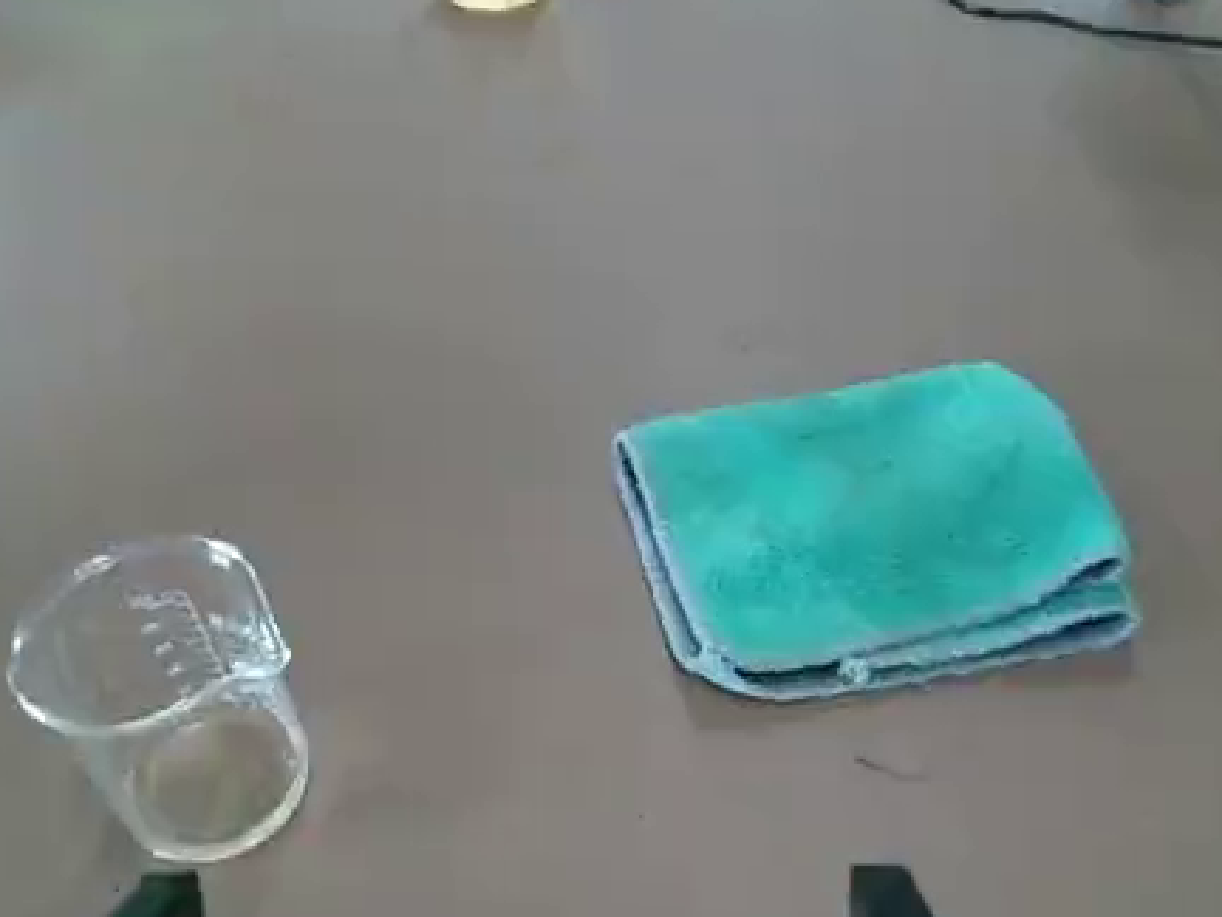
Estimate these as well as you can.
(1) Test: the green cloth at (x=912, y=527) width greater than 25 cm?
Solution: No
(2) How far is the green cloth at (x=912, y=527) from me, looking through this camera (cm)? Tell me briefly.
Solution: Looks like 34.9 cm.
